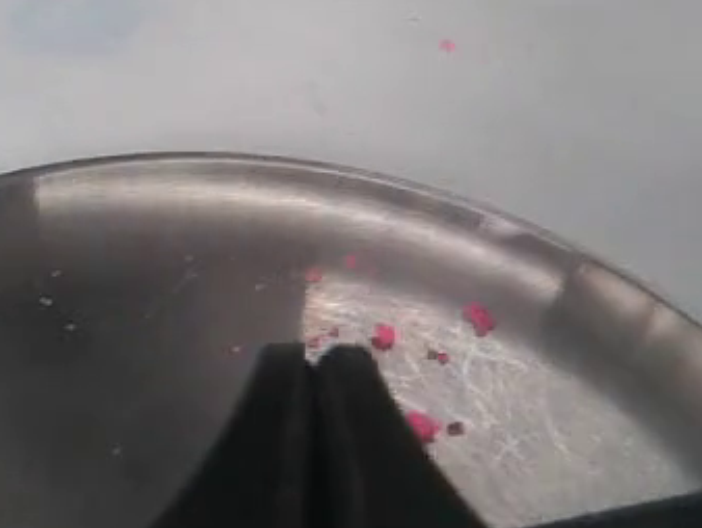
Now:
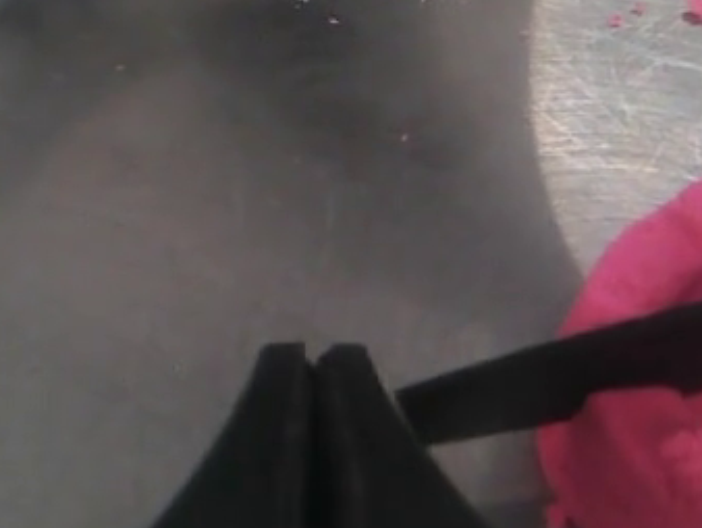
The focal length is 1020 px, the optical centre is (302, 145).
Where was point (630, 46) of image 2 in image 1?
hidden
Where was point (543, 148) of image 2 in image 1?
hidden
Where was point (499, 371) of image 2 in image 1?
out of view
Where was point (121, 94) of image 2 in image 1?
out of view
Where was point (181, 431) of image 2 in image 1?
out of view
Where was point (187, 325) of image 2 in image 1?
out of view
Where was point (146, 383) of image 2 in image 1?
out of view
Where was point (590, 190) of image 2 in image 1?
hidden
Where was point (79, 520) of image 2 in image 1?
out of view
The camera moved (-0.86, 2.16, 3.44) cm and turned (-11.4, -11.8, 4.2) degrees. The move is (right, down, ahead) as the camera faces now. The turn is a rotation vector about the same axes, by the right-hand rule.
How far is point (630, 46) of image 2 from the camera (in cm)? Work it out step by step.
Same point in image 1: hidden, so can't triangulate
Estimated depth ~ 20.6 cm
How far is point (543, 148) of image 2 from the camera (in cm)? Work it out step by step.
Same point in image 1: hidden, so can't triangulate
Estimated depth ~ 18.8 cm
